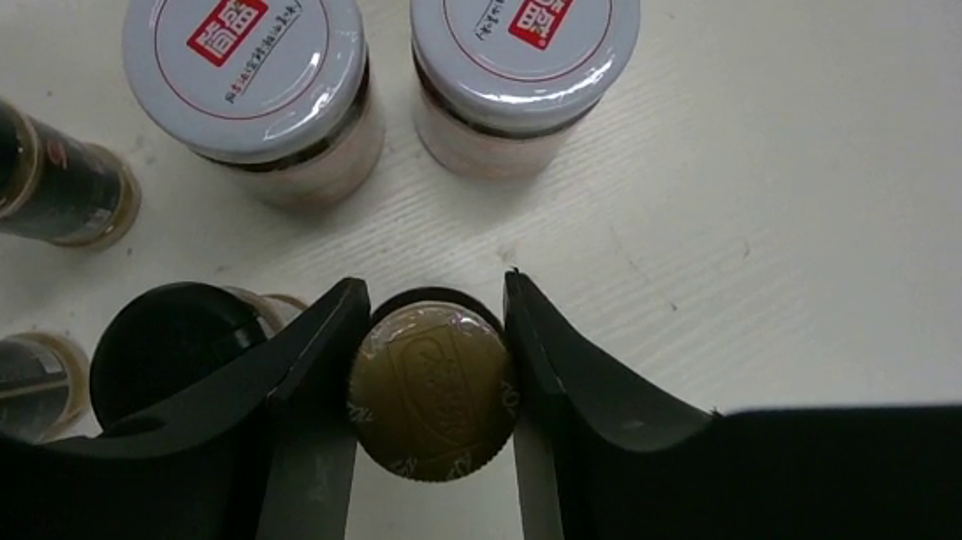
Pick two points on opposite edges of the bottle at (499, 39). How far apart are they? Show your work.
True size ≈ 5.8 cm
Edges: (414, 39), (635, 39)
Size in pixels = 635 − 414 = 221 px
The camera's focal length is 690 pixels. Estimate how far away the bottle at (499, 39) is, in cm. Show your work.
Depth = focal length × true size ÷ size in pixels = 690 × 5.8 ÷ 221 = 18.1 cm
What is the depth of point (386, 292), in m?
0.261
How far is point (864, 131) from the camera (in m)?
0.283
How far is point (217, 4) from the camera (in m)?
0.177
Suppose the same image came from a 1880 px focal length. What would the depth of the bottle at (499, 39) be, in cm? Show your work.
Depth = focal length × true size ÷ size in pixels = 1880 × 5.8 ÷ 221 = 49.3 cm
